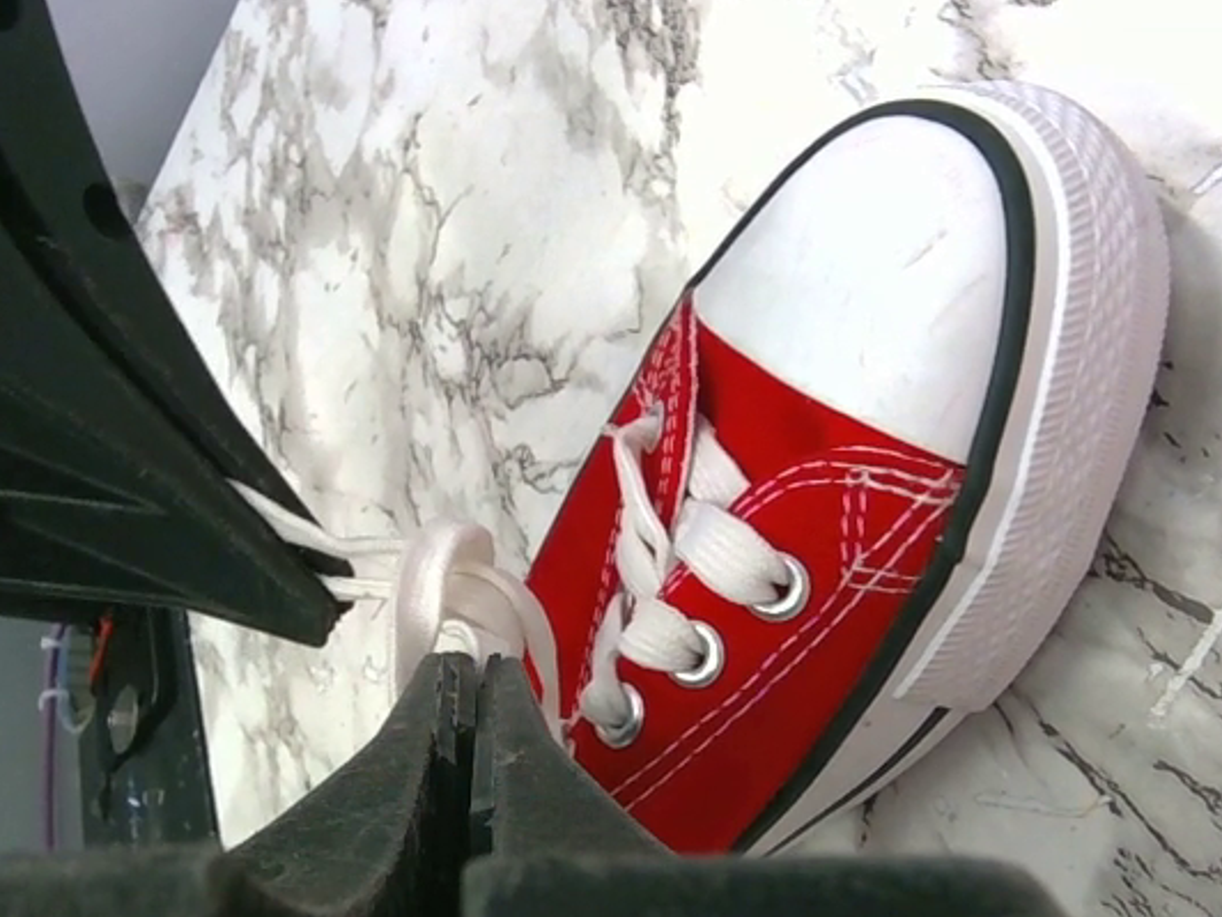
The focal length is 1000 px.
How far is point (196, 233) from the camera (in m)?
0.518
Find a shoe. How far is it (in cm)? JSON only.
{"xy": [818, 548], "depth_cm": 13.9}
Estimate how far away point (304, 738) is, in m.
0.336
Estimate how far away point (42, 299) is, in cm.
15.3
